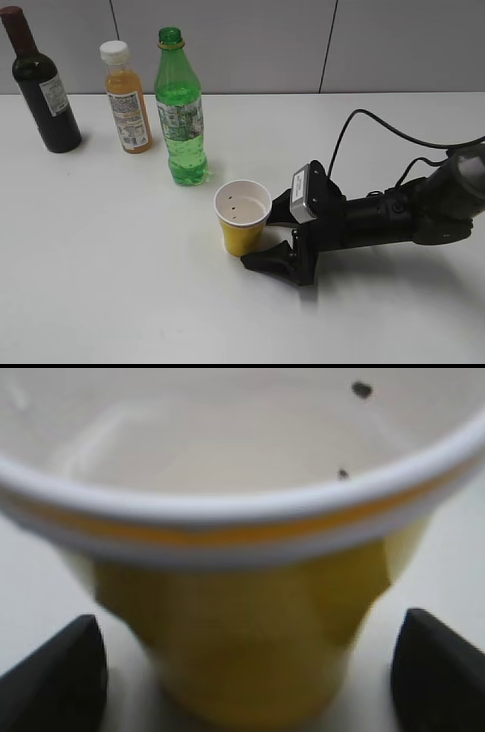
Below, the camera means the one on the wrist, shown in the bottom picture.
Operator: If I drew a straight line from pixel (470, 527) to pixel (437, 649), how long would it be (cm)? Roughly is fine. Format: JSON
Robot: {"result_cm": 6}
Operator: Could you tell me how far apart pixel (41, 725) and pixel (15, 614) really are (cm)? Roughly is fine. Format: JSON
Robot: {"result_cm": 6}
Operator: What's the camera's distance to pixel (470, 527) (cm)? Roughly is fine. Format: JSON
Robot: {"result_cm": 14}
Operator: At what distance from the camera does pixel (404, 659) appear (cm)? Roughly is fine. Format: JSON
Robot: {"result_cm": 11}
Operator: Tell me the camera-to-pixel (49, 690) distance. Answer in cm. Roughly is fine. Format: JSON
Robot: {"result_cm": 9}
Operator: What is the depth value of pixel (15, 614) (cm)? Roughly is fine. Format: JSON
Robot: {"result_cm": 14}
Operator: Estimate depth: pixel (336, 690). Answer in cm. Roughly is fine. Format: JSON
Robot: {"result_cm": 11}
